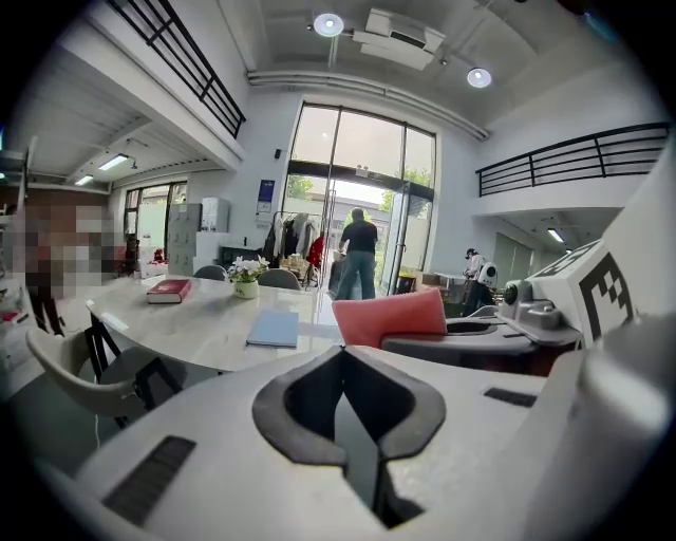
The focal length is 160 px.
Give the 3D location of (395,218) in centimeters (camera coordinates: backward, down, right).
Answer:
(-344.4, -114.8, 128.0)

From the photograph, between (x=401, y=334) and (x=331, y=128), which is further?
(x=331, y=128)

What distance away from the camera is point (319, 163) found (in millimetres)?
3245

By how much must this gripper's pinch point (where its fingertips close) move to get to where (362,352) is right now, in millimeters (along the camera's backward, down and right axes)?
(17, -1, 7)

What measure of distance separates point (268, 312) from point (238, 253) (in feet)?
9.828

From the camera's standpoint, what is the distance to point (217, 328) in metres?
0.435

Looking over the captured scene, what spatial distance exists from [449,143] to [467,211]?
6.290 feet

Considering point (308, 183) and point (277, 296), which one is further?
point (308, 183)

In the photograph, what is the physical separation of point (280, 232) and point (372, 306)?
318.3 cm

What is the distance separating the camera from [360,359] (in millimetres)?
84

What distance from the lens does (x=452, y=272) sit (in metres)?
3.495

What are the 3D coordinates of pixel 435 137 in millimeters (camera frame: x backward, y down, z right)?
(-3279, -3620, 2662)

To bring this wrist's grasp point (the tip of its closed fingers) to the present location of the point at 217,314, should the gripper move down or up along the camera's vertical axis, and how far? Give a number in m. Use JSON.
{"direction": "down", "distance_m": 0.124}

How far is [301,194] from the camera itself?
3.420 metres

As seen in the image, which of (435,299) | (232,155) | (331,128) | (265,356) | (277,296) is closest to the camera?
(435,299)

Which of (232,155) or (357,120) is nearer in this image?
(232,155)

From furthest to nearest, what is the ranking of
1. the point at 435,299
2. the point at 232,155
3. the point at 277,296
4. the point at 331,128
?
the point at 331,128 → the point at 232,155 → the point at 277,296 → the point at 435,299

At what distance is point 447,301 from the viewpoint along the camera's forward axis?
2.979 m

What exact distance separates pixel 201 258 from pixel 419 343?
3.815 m

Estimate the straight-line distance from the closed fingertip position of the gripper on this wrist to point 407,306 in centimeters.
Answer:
4.9

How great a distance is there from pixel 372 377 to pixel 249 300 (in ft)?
2.520

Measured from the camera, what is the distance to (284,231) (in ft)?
9.791

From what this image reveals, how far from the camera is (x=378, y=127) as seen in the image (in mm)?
3202

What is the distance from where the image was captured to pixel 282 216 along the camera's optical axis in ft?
10.635

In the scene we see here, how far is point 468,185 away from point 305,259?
4.520 m

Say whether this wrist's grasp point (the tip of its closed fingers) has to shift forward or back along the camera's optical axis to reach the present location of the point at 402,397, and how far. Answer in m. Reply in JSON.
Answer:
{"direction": "back", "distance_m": 0.054}

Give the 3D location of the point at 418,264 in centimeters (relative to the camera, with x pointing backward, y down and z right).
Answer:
(-370.0, -9.2, 195.6)
